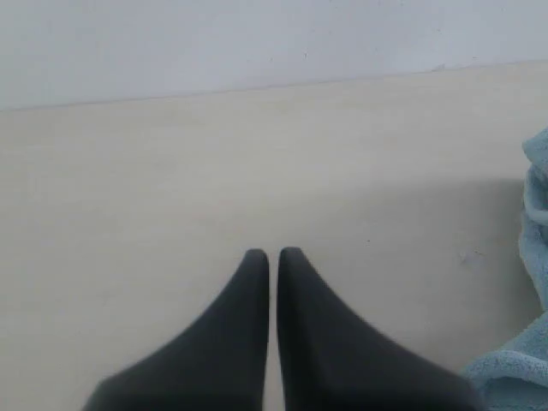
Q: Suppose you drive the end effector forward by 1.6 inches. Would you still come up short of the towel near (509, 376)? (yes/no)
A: Yes
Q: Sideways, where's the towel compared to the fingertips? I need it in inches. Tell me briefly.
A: Should be 5.1 inches to the right.
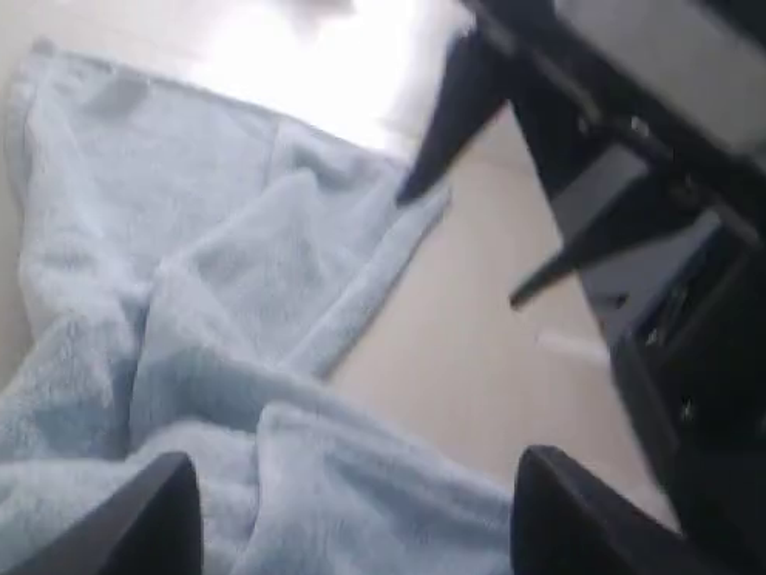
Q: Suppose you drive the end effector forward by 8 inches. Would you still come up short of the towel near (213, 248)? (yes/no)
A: Yes
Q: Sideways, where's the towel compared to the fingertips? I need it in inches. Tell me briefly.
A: Should be 3.5 inches to the left.
